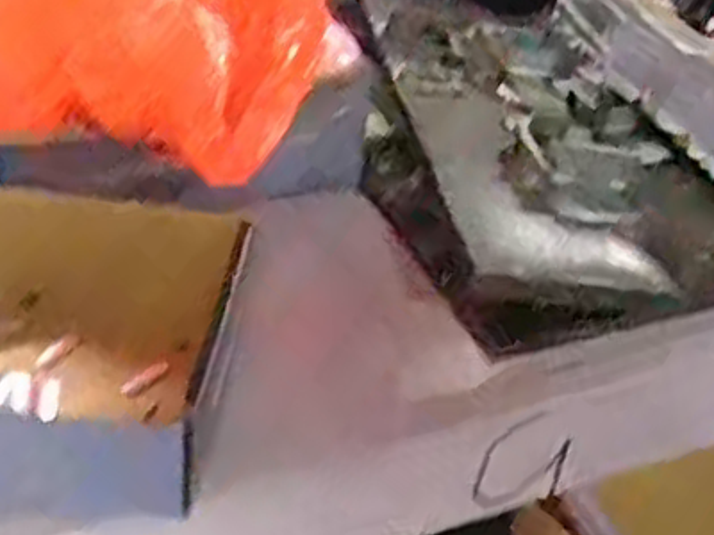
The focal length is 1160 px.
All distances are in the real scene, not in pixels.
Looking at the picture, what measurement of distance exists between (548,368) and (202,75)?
0.193 m

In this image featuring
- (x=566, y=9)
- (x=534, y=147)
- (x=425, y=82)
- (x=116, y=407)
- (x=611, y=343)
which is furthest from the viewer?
(x=566, y=9)

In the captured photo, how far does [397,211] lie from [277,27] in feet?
0.362

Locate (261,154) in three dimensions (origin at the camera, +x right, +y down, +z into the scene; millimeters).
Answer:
(-40, -48, 486)

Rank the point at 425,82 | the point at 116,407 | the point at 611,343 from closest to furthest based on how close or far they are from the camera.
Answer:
the point at 116,407, the point at 611,343, the point at 425,82

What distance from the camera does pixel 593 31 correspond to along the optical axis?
2.210 feet

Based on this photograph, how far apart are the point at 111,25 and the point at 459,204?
0.174m

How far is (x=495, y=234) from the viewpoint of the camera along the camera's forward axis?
1.693 feet

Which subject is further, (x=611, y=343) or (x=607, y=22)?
(x=607, y=22)

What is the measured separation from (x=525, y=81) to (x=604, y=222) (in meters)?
0.139

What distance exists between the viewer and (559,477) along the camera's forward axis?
1.696ft

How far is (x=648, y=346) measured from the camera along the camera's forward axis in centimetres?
52.3

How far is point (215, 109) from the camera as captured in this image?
18.53 inches

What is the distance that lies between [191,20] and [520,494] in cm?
24.8

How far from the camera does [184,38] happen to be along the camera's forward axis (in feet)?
1.503

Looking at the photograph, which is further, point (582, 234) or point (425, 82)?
point (425, 82)

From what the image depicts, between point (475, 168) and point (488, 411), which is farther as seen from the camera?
point (475, 168)

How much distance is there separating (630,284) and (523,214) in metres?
0.058

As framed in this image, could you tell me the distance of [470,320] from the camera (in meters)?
0.526

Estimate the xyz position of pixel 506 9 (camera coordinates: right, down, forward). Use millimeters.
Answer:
(105, -181, 812)

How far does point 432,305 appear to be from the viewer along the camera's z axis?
539mm

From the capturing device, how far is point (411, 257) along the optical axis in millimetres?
560

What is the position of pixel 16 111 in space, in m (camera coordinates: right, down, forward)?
(-0.156, -0.071, 0.524)
